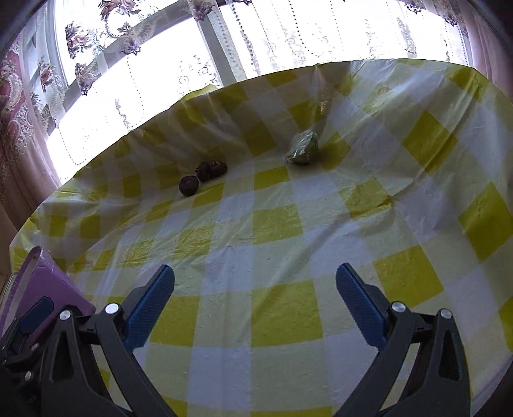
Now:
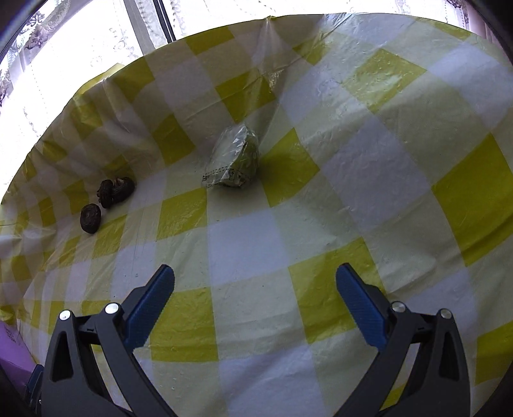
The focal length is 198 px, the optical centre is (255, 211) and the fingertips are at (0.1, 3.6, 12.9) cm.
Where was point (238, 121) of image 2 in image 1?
[304, 130]
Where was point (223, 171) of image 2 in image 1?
[300, 150]
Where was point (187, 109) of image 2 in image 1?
[271, 120]
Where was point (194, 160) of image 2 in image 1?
[274, 153]
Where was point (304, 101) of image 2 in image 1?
[342, 117]
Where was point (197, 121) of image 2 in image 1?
[277, 128]
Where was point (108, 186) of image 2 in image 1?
[207, 165]
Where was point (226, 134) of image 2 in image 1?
[298, 135]
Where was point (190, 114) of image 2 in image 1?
[273, 123]
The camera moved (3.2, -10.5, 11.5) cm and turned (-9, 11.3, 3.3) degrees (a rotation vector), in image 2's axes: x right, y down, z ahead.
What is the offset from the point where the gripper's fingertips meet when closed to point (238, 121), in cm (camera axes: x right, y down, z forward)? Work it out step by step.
Same point in image 1: (304, 130)
Lens distortion: too large to triangulate
Depth ≈ 20.5 cm
Right of the camera ≈ -1.9 cm
Down from the camera ≈ -10.0 cm
Offset = (right, down, depth) − fingertips = (-1.9, -10.0, 20.5) − (0.1, 3.6, 12.9) = (-2.0, -13.6, 7.6) cm
Between the fingers? no
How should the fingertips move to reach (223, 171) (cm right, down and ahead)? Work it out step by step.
Same point in image 1: (300, 150)
Lens distortion: too large to triangulate
Depth ≈ 16.1 cm
Right of the camera = (x − centre x) × depth / focal length = (223 − 255) × 16.1 / 198 = -2.6 cm
Down from the camera = (y − centre y) × depth / focal length = (171 − 211) × 16.1 / 198 = -3.3 cm
Offset = (right, down, depth) − fingertips = (-2.6, -3.3, 16.1) − (0.1, 3.6, 12.9) = (-2.7, -6.9, 3.2) cm
Between the fingers? no
